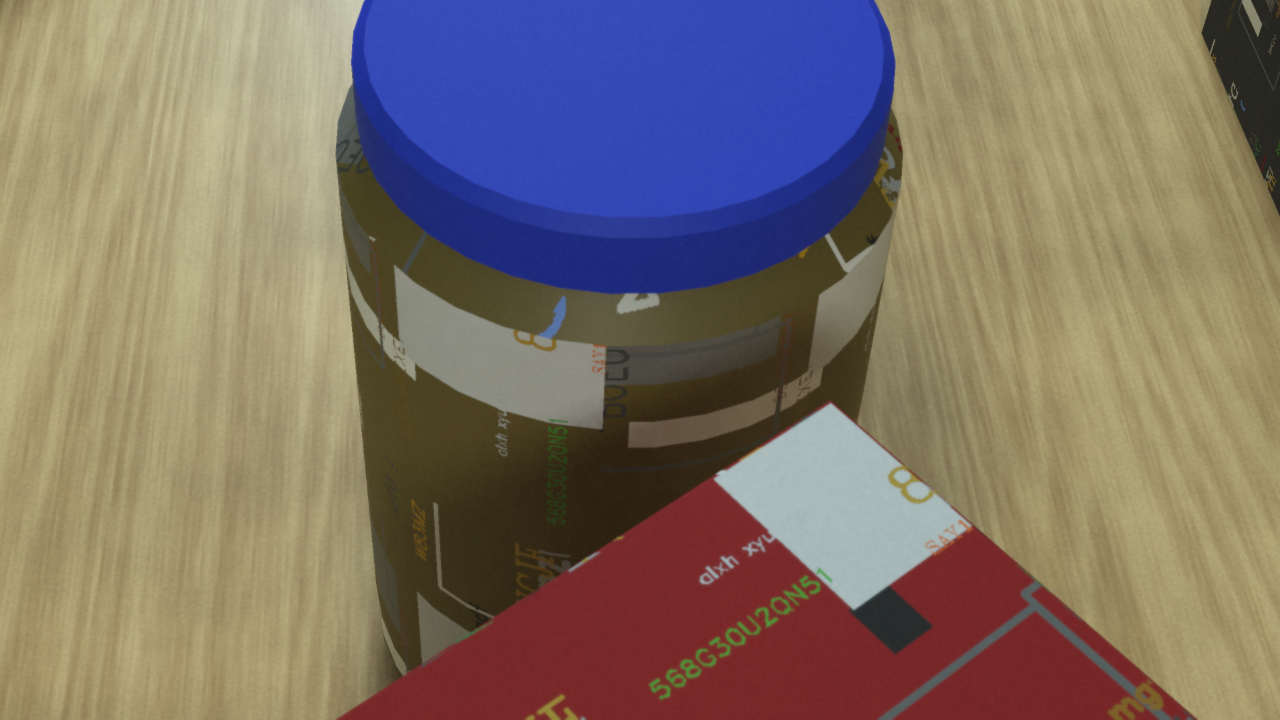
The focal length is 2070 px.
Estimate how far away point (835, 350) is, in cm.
31.7
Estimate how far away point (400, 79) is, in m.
0.299
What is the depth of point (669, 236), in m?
0.282
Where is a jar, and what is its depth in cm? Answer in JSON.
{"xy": [596, 268], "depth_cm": 28.6}
